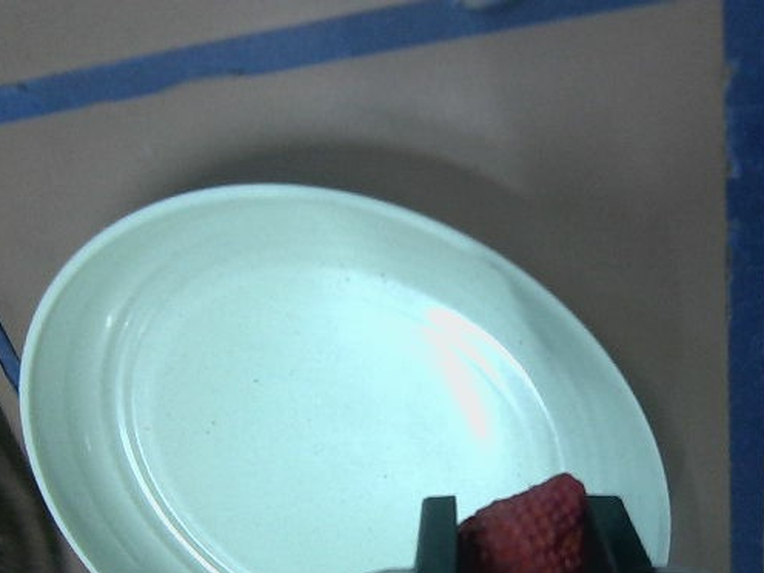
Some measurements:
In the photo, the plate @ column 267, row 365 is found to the left of the gripper.
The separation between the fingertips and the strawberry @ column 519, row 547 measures 2.2 cm.
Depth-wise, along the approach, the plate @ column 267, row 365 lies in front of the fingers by 6.5 cm.
